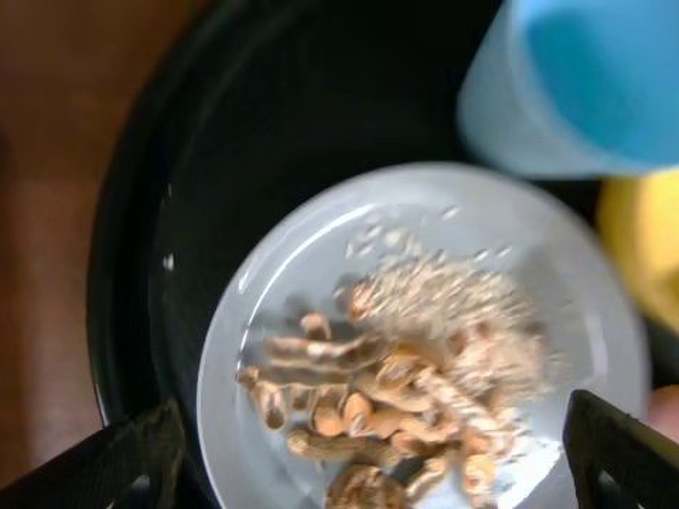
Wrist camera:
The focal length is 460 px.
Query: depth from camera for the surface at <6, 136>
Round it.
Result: Around 8 inches
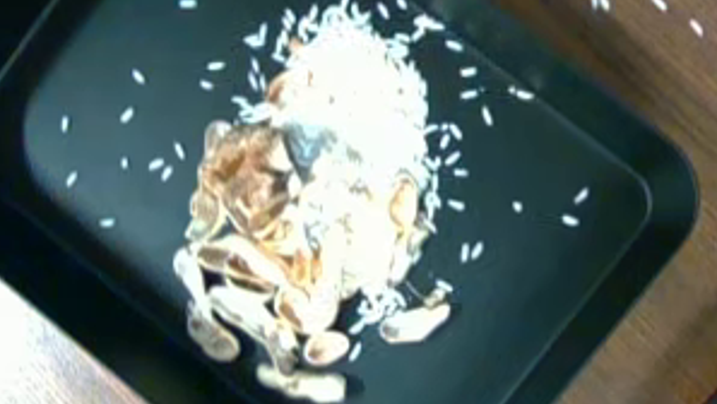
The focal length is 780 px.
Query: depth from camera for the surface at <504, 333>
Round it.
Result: Around 12 inches
